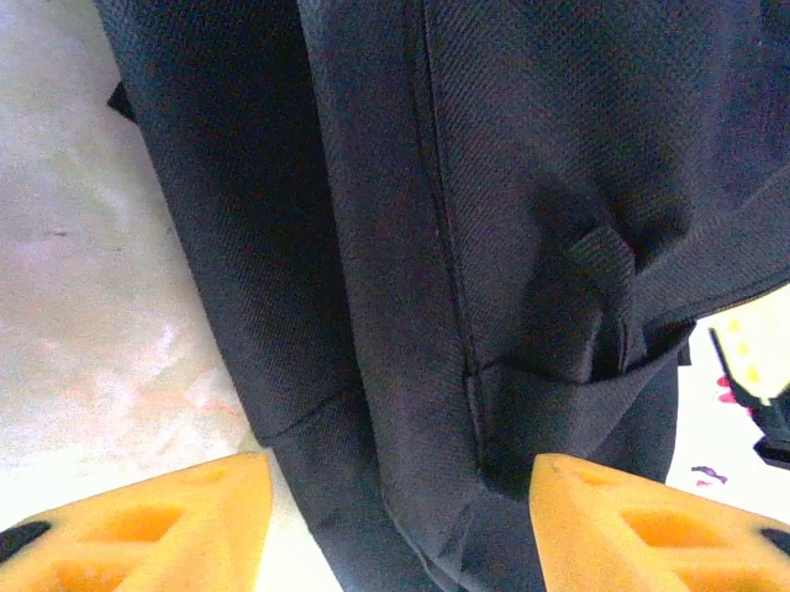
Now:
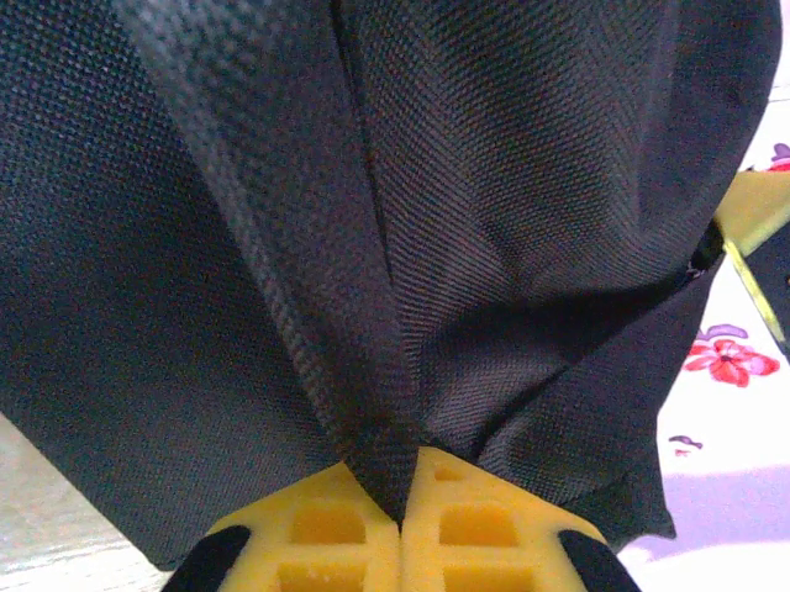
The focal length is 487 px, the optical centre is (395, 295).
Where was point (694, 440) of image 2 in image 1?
[718, 473]
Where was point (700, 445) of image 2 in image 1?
[724, 479]
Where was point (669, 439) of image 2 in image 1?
[692, 468]
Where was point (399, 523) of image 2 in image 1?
on the gripper
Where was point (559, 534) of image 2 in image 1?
on the gripper
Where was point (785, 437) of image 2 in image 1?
out of view
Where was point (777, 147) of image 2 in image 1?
out of view
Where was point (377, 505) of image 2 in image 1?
on the gripper
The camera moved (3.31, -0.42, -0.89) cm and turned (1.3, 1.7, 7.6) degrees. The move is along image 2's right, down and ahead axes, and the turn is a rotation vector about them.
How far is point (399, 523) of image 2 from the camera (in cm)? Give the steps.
Match in image 1: it moves with the camera, so can't triangulate
Estimated depth ~ 6.6 cm
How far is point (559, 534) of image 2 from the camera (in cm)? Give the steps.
Match in image 1: it moves with the camera, so can't triangulate
Estimated depth ~ 6.2 cm
